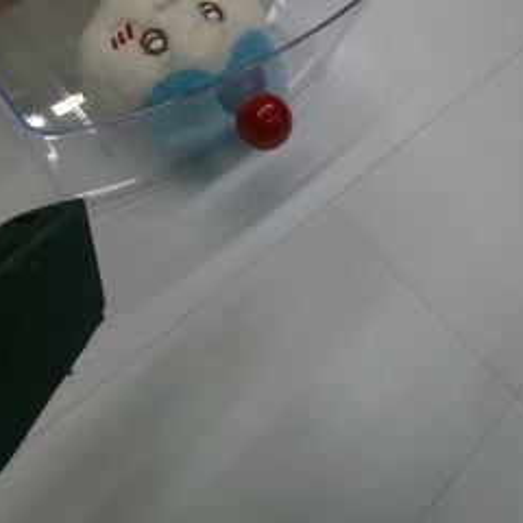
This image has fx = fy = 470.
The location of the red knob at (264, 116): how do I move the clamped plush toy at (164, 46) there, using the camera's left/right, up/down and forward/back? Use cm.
Right: 3.0 centimetres, down: 2.1 centimetres, forward: 0.1 centimetres.
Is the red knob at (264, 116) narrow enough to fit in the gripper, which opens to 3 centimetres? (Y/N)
Y.
